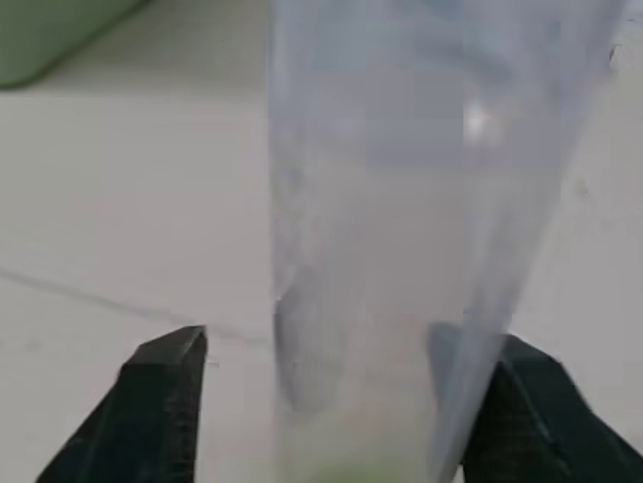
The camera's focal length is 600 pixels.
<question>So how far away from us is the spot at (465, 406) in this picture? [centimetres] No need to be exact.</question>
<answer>8 centimetres.</answer>
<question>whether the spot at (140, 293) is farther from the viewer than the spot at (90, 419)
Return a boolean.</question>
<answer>True</answer>
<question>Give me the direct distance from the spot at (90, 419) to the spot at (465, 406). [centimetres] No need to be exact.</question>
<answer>5 centimetres.</answer>
